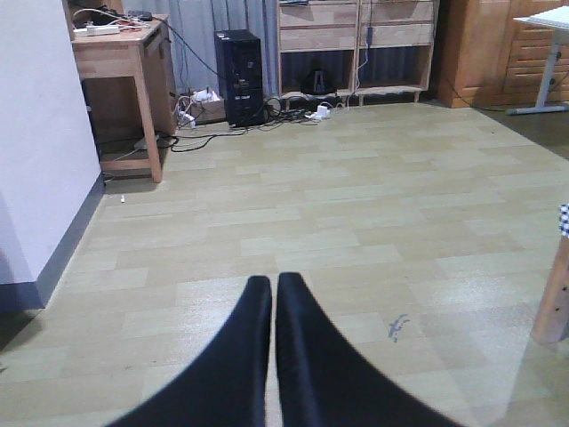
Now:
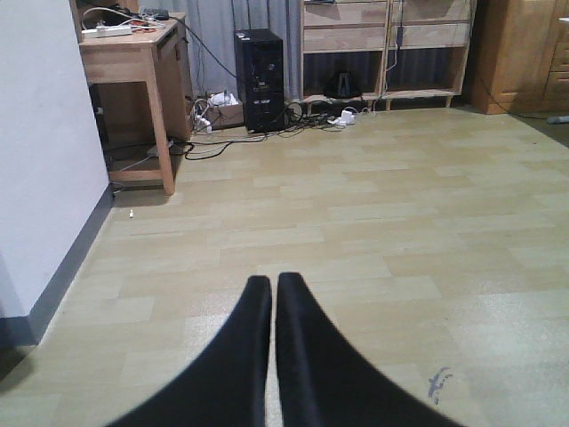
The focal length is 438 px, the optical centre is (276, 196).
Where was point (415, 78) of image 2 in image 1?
[386, 76]
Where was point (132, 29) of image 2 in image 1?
[120, 29]
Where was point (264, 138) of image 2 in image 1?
[245, 131]
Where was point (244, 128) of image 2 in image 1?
[226, 123]
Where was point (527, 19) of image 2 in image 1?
[485, 19]
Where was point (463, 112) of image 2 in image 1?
[430, 106]
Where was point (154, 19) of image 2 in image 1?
[139, 19]
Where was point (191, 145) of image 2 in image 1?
[176, 139]
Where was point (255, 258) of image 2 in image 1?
[239, 234]
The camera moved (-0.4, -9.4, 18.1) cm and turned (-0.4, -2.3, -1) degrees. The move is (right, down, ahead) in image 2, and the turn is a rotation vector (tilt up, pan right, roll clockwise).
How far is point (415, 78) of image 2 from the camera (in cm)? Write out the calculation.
Match in image 1: (386, 76)
Lens distortion: small
With the camera's turn undone = (386, 76) rotated by (0.4, 2.3, 1) degrees = (407, 73)
Parallax in x = 407 - 415 = -8 px, too small to triangulate
Depth by eye ~ 352.1 cm
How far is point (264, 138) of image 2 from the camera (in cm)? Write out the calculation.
Match in image 1: (245, 131)
Lens distortion: small
With the camera's turn undone = (245, 131) rotated by (0.4, 2.3, 1) degrees = (264, 128)
Parallax in y = 128 - 138 = -10 px
Pixels from centre = 128 - 196 = -68 px
Depth = (focal length * move down - pixels from centre * move ahead) / parallax = (438 * (-9.4) - (-68) * 18.1) / (-10) = (-4117.2 - (-1230.8)) / (-10) = -2886.4 / (-10) = 288.6 cm
